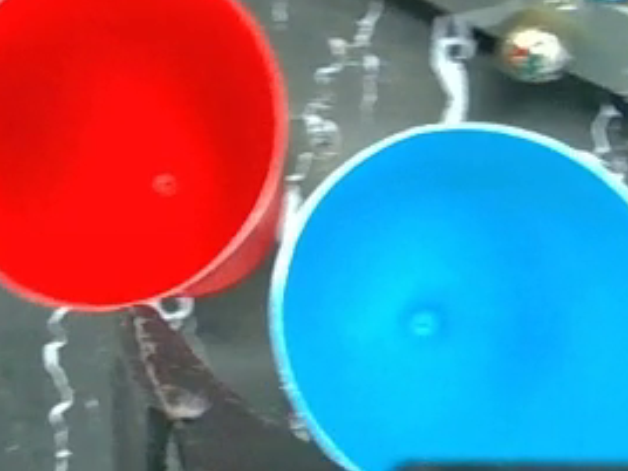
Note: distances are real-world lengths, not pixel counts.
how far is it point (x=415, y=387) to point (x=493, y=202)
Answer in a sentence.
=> The estimated distance from point (x=493, y=202) to point (x=415, y=387) is 7.8 cm.
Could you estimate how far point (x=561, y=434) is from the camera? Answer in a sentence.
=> The depth of point (x=561, y=434) is 26.3 cm.
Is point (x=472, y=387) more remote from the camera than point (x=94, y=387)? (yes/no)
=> No
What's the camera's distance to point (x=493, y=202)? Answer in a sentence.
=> Point (x=493, y=202) sits 26.7 cm from the camera.
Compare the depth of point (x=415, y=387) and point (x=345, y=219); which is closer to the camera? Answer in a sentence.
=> In this photo, of point (x=415, y=387) and point (x=345, y=219), the one closer to the camera is point (x=345, y=219).
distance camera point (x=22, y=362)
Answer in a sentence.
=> The picture puts point (x=22, y=362) at a depth of 39.1 cm.
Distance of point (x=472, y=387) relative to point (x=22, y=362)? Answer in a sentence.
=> As the crow flies, point (x=22, y=362) to point (x=472, y=387) is 17.7 cm.
